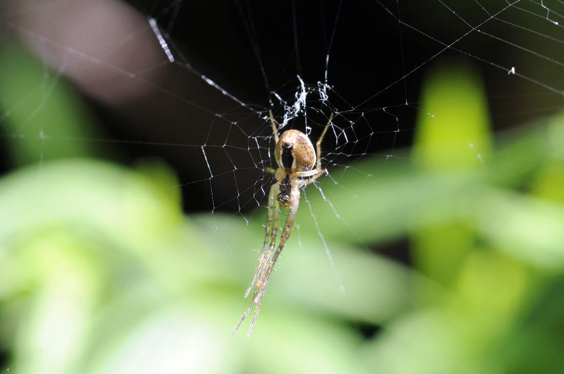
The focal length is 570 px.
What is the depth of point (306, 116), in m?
0.049
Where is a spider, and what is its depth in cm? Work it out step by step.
Location: (285, 198)
Edge pixels: (248, 336), (331, 113)
Apparent size = √((331 − 248)² + (336 − 113)²) = 238 px
Physical size ≈ 1.9 cm
Distance from the camera = focal length × physical size / apparent size = 570 × 1.9 / 238 = 4.6 cm
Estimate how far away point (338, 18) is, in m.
0.058
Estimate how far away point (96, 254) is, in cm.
4.5
